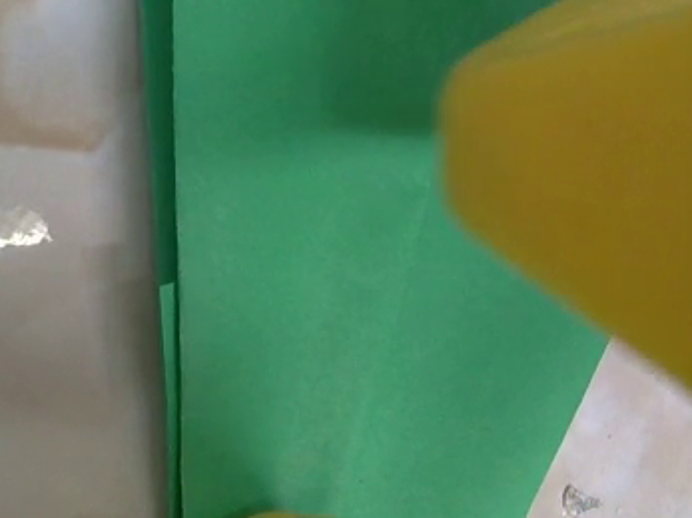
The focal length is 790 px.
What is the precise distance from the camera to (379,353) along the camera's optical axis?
104 mm

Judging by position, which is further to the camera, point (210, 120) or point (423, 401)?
point (423, 401)

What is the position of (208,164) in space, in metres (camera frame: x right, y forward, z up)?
(-0.015, 0.086, 0.010)

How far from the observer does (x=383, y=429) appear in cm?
10.5

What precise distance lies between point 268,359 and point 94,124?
0.033 m

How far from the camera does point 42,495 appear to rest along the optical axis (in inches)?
2.98

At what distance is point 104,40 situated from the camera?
0.260 feet

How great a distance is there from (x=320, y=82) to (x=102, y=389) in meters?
0.044

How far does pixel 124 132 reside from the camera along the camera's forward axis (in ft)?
0.265

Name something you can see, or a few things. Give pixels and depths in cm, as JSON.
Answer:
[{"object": "green paper", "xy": [344, 244], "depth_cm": 9.9}]

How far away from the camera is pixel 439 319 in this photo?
0.111 m

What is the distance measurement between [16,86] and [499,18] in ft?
0.244

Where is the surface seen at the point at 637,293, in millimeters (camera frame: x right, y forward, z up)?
(22, 61, -3)

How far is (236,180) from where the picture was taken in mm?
88

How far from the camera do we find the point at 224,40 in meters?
0.087

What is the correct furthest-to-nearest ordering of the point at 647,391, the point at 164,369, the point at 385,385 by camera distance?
the point at 647,391, the point at 385,385, the point at 164,369

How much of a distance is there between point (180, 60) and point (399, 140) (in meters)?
0.034

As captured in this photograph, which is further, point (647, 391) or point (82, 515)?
point (647, 391)
